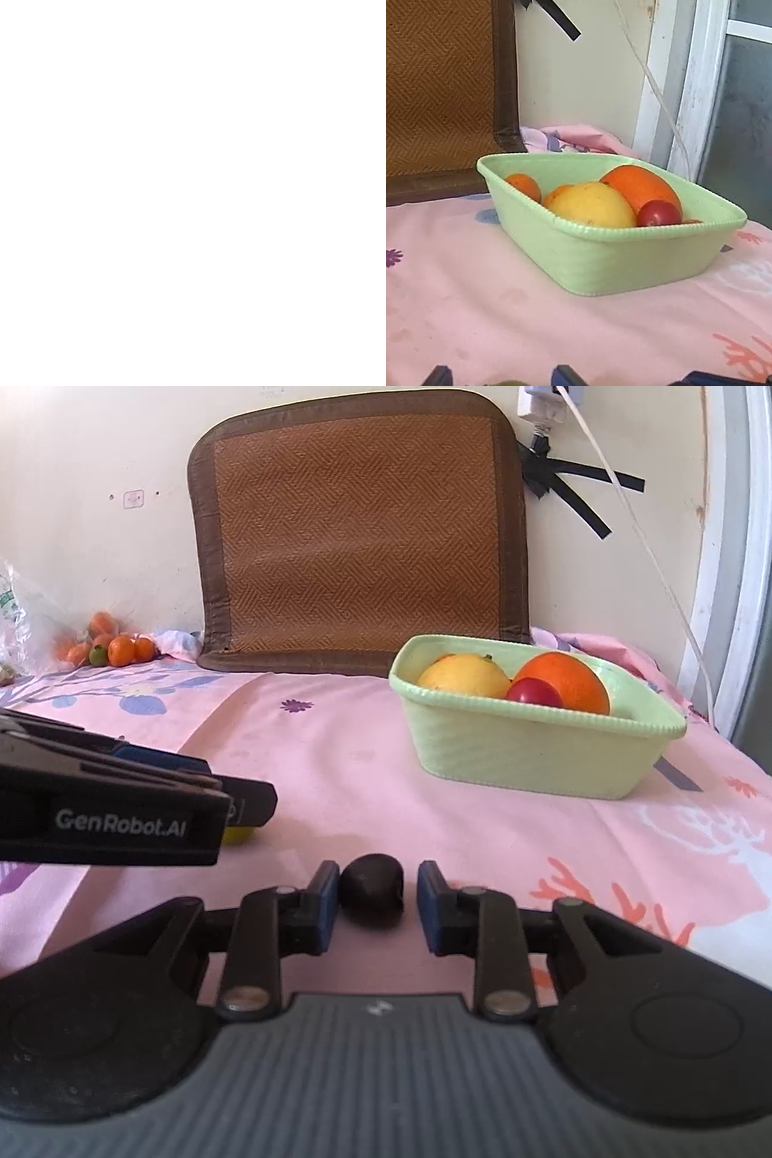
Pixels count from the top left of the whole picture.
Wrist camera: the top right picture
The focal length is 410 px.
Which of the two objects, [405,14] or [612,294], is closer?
[612,294]

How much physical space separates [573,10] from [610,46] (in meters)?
0.086

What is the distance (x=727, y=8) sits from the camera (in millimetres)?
534

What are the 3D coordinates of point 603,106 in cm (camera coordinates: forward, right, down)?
(62.5, 3.9, -13.3)

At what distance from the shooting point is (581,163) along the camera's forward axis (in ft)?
1.280

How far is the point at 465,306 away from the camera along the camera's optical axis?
0.216 m

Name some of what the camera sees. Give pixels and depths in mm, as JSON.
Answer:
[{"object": "pale green plastic basket", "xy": [609, 259], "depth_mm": 230}, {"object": "pink printed tablecloth", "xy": [443, 287], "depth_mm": 230}]

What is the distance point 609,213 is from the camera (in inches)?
9.44

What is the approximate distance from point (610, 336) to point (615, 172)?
0.134 meters

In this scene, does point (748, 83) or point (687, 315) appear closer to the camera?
point (687, 315)

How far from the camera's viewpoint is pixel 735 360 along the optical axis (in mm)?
212

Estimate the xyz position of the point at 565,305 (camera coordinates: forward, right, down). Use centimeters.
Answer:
(23.4, -0.7, 6.5)

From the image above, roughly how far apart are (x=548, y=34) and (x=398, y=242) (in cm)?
36.3

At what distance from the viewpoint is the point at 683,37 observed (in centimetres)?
61.4

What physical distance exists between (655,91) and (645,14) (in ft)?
0.724

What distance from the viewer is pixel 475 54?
1.449 ft

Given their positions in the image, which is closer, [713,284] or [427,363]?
[427,363]

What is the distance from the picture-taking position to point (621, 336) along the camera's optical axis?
0.705ft
